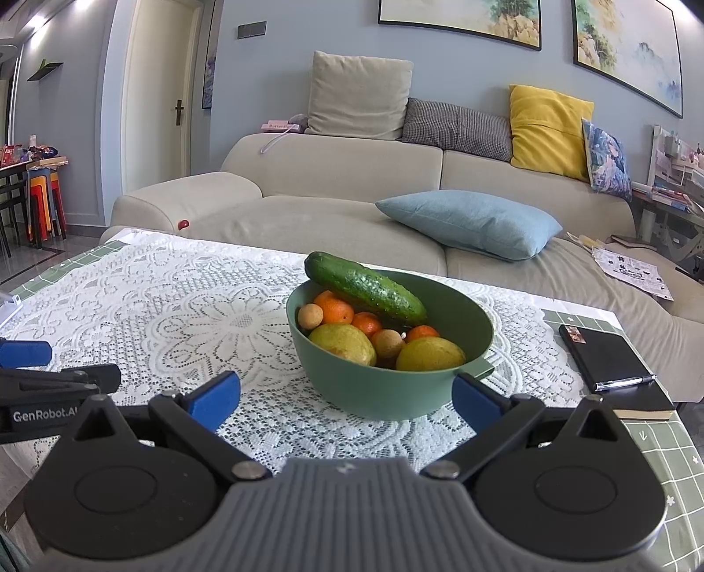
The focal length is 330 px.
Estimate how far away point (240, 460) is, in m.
0.06
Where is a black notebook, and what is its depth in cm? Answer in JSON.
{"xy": [612, 370], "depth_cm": 34.2}
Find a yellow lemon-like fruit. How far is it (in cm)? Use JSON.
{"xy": [429, 354], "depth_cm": 28.8}
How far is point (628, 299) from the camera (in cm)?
63.0
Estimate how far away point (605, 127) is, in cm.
109.2
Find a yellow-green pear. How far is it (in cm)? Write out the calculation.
Location: (343, 344)
Edges: (318, 327), (376, 356)
Size in the image = √((376 - 318)² + (356 - 327)²) = 65 px
Physical size ≈ 6.1 cm
Depth = focal length × physical size / size in the image = 330 × 6.1 / 65 = 31.0 cm
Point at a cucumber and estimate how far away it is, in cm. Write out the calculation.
Location: (365, 286)
Edges: (359, 304), (374, 270)
Size in the image = √((374 - 359)² + (304 - 270)²) = 37 px
Physical size ≈ 3.7 cm
Depth = focal length × physical size / size in the image = 330 × 3.7 / 37 = 33.0 cm
